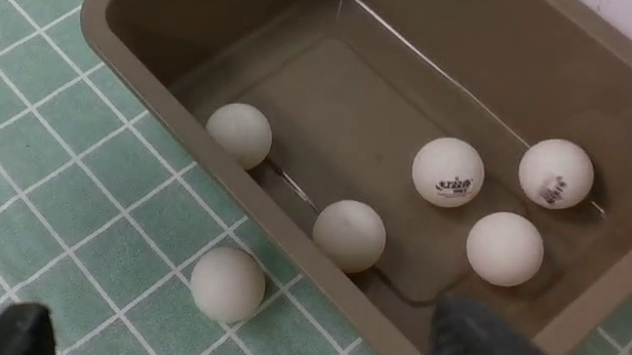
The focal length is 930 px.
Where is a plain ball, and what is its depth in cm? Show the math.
Pixel: (506, 247)
Opposite edges: (466, 249), (543, 249)
Size in the image = 543 − 466 = 77 px
Actual size ≈ 4.0 cm
Distance = focal length × actual size ÷ size in the image = 930 × 4.0 ÷ 77 = 48.3 cm
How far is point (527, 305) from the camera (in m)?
0.51
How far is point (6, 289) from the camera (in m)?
0.51
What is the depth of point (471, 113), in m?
0.58
